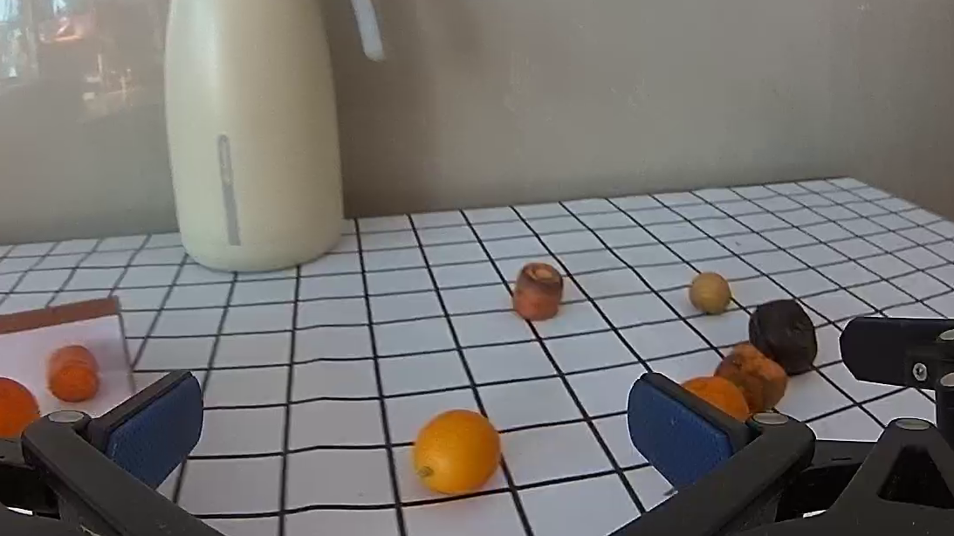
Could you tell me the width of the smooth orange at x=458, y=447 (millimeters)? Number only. 34
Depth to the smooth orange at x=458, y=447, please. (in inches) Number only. 9.4
